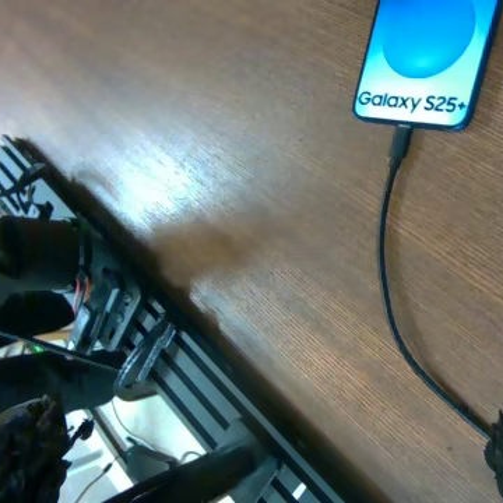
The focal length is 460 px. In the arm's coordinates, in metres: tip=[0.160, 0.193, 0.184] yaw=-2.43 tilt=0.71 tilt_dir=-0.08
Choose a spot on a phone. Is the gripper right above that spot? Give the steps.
Phone: at (432, 34)
Where the gripper would land: (464, 328)
Gap right in the image ≈ -0.013 m
Gap up in the image ≈ 0.173 m
Image right, in the arm's axes = (cos(yaw), sin(yaw)) = (cos(-2.43), sin(-2.43)) = (-0.757, -0.653)
Image up, in the arm's axes = (-sin(yaw), cos(yaw)) = (0.653, -0.757)
Move = gap right * image right + gap up * image up = -0.013 * (-0.757, -0.653) + 0.173 * (0.653, -0.757) = (0.123, -0.122) m
Target = tip + move = (0.160, 0.193) + (0.123, -0.122) = (0.283, 0.071) m
Distance to move = sqrt(0.123^2 + (-0.122)^2) = 0.173 m
Lined up (within 0.02 m)? 0.173 >= 0.02, so no
